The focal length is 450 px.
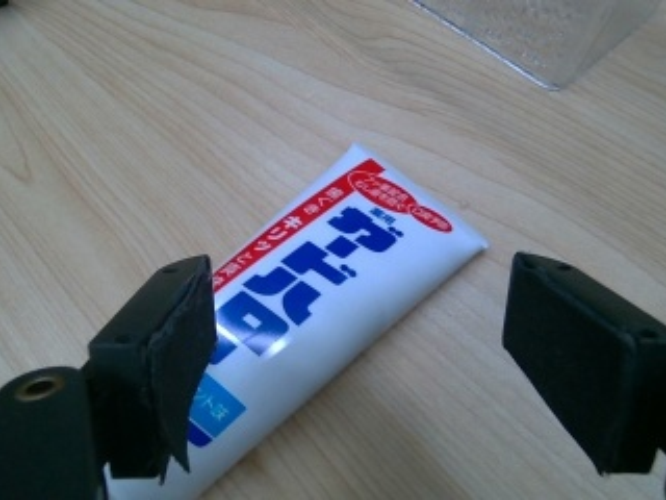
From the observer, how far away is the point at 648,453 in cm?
7.1

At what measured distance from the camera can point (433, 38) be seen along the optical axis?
8.21 inches

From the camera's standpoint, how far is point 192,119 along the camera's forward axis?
19.0 cm

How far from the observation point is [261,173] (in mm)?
177

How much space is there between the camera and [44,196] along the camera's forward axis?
17.5 cm

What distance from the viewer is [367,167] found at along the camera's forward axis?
6.34 inches

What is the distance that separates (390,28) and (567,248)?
0.128 meters

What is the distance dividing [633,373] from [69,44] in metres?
0.253

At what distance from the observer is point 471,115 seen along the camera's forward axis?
0.188m

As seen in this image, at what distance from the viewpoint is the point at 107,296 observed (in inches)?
6.14

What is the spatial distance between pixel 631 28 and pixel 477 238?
13.3 cm

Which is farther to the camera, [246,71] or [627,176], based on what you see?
[246,71]

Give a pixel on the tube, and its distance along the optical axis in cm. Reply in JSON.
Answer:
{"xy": [319, 313], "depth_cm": 12.8}

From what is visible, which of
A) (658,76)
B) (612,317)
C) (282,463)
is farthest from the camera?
(658,76)

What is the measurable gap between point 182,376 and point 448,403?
0.092m

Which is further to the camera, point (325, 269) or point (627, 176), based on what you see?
point (627, 176)

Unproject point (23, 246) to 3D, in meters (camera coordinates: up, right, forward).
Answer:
(0.001, -0.116, 0.165)

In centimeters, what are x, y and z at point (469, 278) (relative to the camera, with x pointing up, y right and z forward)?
(-1.0, 4.7, 15.7)
